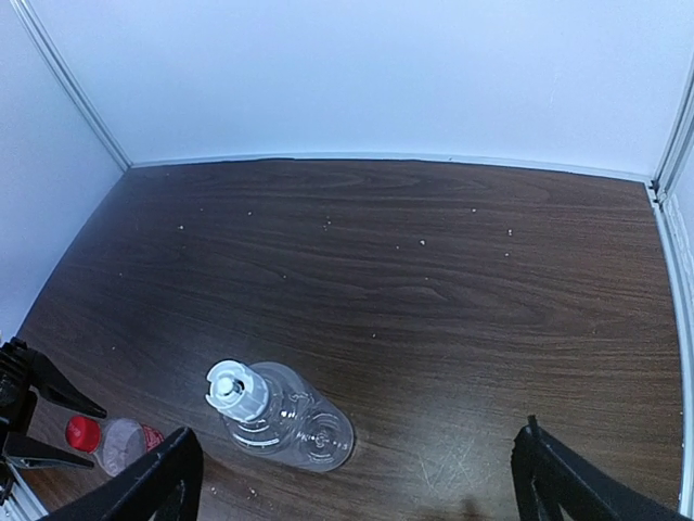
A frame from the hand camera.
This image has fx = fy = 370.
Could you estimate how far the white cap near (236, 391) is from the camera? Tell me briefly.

Estimated at 19.3 cm.

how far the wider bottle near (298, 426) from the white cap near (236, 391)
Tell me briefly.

Straight line: 5.6 cm.

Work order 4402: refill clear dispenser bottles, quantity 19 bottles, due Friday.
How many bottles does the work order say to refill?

The work order says to refill 19 bottles.

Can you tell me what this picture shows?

A dark wood-grain surface with pale walls around it holds a clear bottle with a white top and a smaller bottle with a red cap, with black gripper fingers at the bottom edge and another black gripper at the left.

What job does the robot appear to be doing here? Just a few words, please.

Handling bottles on a table

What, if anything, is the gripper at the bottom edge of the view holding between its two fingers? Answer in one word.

Nothing

